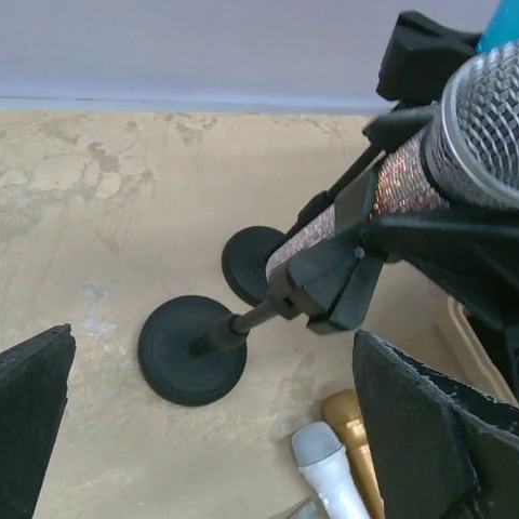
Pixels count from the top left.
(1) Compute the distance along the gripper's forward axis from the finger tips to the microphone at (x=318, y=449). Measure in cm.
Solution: 8.0
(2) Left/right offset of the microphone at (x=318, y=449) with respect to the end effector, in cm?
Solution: 8.4 right
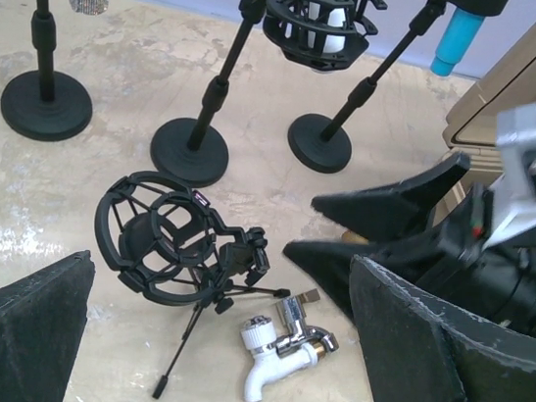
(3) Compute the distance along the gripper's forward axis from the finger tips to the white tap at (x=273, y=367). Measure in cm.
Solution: 8.7
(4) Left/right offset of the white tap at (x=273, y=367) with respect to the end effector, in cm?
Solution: 4.1 right
